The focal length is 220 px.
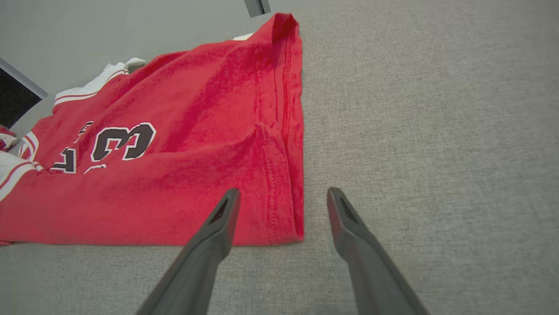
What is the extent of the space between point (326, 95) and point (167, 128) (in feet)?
0.467

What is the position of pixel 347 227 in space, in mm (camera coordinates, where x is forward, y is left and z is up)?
(82, -26, -20)

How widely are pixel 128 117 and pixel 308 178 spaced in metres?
0.219

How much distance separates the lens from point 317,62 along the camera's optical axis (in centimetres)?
20.3

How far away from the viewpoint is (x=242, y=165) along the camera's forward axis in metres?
0.150

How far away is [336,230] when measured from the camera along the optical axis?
0.090m

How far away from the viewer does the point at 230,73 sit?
21.1 centimetres

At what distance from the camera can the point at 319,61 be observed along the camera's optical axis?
0.664 feet

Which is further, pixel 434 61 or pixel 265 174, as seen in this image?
pixel 434 61

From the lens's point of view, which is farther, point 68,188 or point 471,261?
point 68,188

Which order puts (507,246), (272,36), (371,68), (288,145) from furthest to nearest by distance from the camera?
(272,36) → (371,68) → (288,145) → (507,246)

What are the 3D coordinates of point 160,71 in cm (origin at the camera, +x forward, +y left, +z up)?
(24.7, 13.7, 12.0)

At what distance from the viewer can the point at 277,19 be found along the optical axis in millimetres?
218

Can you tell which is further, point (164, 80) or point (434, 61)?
point (164, 80)

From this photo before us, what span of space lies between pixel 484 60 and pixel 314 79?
0.130m

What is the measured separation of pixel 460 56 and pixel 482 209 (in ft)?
0.422

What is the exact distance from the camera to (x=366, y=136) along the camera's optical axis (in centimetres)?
14.7

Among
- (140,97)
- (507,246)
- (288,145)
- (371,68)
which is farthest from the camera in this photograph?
(140,97)

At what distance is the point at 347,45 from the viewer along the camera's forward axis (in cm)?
20.5

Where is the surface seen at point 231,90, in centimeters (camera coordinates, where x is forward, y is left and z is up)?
(20.7, 4.6, 8.1)

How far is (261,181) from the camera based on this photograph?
0.141m

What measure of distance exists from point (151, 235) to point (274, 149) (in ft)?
0.355

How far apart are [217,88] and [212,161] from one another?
92 millimetres
